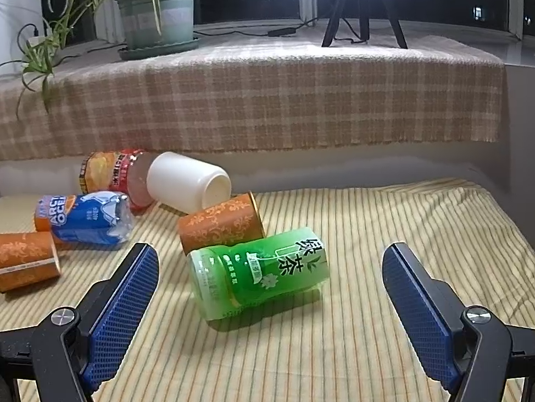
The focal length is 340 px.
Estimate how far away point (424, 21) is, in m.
1.10
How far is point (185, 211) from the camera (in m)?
0.42
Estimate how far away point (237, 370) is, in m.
0.23
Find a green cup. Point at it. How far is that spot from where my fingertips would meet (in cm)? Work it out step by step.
Where the fingertips would meet: at (273, 248), depth ≈ 12.9 cm
Green cup: at (245, 275), depth ≈ 26.1 cm
Ahead = object depth − fingertip depth = 26.1 − 12.9 = 13.2 cm
Right of the fingertips ≈ -2.2 cm
Down from the fingertips ≈ 6.1 cm
Distance = √(ahead² + right² + down²) = √(13.2² + (-2.2)² + 6.1²) = 14.7 cm
